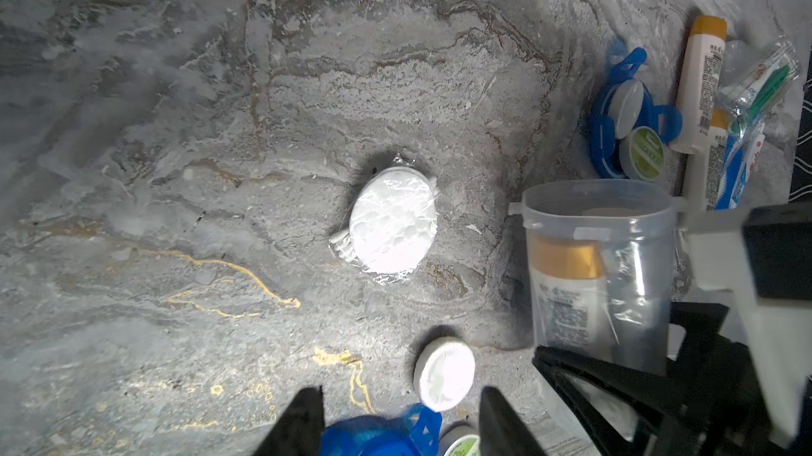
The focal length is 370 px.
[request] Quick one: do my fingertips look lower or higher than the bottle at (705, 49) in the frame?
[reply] Lower.
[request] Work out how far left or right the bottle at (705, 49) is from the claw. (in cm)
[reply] Right by 28.9 cm.
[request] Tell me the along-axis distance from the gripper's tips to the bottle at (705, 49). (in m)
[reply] Approx. 0.308 m.
